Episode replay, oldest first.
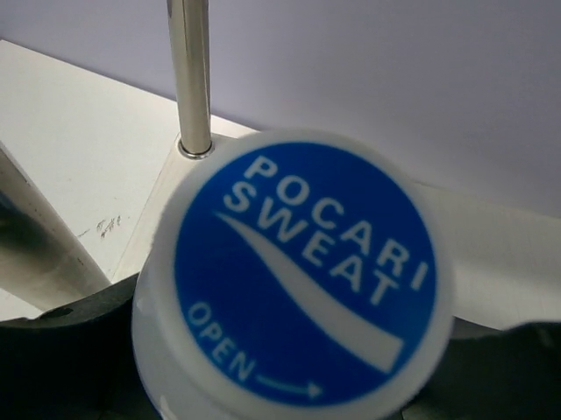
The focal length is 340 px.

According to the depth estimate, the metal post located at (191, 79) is 22.1 centimetres from the camera.
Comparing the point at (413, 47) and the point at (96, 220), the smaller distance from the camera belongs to the point at (413, 47).
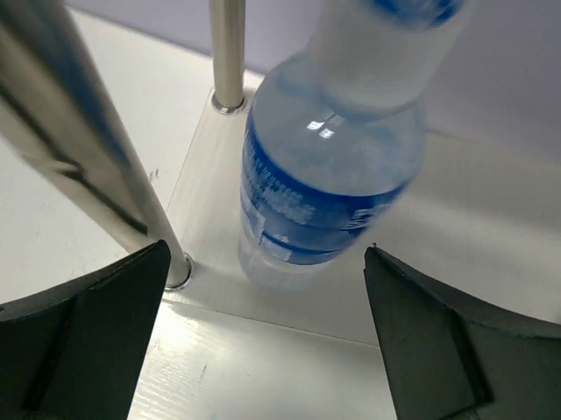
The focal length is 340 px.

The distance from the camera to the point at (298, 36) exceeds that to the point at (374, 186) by 22.9 centimetres.
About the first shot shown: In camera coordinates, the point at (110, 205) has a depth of 32.6 centimetres.
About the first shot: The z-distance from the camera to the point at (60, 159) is 34.3 centimetres.
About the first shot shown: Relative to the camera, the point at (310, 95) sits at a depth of 32.8 centimetres.
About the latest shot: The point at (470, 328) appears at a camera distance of 6.8 centimetres.
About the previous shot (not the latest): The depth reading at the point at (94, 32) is 35.8 centimetres.
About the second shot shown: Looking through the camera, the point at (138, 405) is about 26.5 centimetres away.
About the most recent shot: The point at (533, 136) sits 34.1 centimetres from the camera.
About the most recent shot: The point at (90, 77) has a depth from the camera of 7.5 centimetres.
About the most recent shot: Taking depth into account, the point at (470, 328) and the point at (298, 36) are 32.7 centimetres apart.
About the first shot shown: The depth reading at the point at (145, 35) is 34.1 centimetres.
